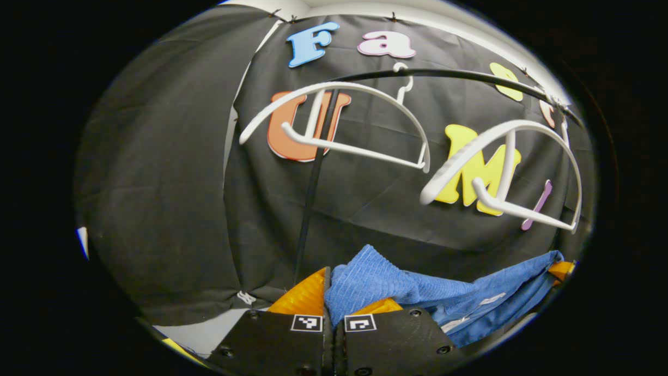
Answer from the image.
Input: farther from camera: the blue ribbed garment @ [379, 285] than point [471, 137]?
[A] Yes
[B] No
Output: [B]
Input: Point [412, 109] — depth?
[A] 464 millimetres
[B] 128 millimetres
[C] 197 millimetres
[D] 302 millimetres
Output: [A]
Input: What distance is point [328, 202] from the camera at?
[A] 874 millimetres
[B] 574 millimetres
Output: [B]
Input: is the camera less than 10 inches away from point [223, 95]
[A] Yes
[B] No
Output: [B]
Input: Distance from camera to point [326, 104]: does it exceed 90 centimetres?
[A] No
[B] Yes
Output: [A]
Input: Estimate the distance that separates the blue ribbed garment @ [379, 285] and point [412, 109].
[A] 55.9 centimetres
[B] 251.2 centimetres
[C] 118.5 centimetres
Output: [A]
